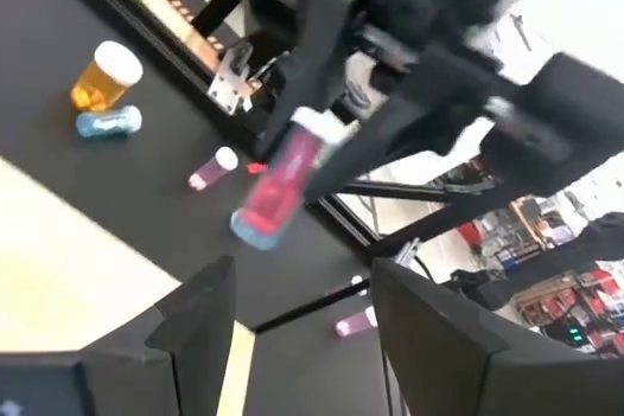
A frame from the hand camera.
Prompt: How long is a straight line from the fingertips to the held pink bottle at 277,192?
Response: 0.062 m.

